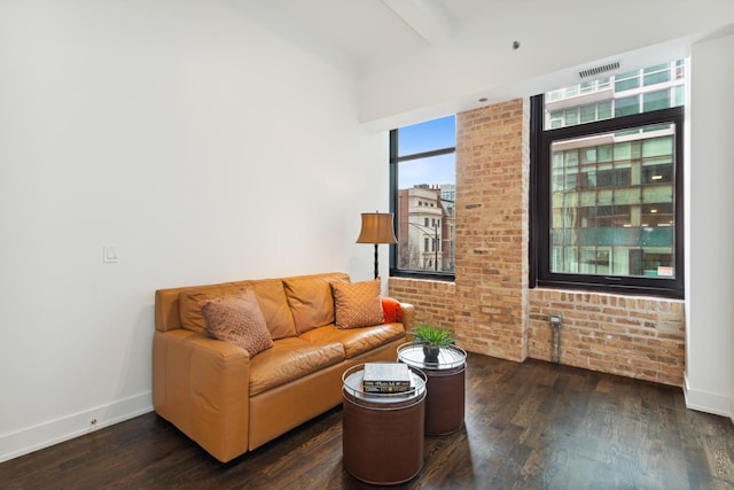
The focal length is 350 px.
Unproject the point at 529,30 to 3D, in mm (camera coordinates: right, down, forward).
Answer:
(1458, -1927, 3178)

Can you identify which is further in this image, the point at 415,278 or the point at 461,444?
the point at 415,278

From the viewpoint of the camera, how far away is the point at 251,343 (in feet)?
7.57

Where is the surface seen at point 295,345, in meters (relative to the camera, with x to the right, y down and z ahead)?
(-0.51, 0.72, 2.54)

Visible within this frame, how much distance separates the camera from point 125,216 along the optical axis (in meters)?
2.46

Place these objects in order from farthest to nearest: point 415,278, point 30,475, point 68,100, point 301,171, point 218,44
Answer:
1. point 415,278
2. point 301,171
3. point 218,44
4. point 68,100
5. point 30,475

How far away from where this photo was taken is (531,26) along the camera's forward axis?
3.17 metres

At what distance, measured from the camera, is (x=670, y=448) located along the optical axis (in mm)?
2131

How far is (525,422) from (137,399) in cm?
272

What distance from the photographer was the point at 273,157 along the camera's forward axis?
3418 mm

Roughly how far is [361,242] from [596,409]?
2472 mm

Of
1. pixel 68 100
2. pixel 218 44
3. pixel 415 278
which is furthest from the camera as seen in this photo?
pixel 415 278

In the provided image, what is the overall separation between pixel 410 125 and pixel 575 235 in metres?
2.37

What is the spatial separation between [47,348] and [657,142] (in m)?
5.03

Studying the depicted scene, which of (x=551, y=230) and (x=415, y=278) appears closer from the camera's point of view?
(x=551, y=230)

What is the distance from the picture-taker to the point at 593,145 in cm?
358

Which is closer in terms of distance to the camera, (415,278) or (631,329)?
(631,329)

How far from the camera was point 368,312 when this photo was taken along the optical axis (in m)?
3.21

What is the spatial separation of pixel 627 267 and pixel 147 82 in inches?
175

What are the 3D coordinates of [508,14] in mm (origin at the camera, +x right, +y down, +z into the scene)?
(1313, -2136, 3277)

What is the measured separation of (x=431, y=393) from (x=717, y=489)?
4.78 feet

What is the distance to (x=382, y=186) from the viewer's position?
484cm

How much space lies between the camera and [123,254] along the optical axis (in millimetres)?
2447
